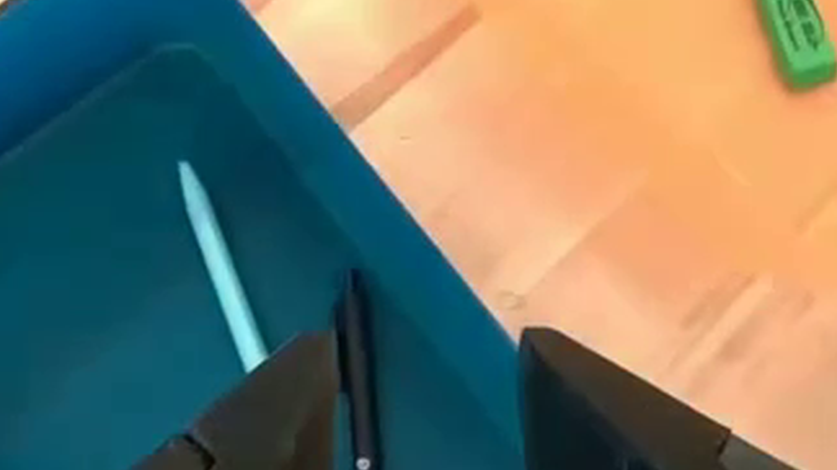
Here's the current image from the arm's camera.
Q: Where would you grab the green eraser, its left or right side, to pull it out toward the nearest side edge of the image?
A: Right.
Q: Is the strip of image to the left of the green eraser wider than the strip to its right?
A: Yes.
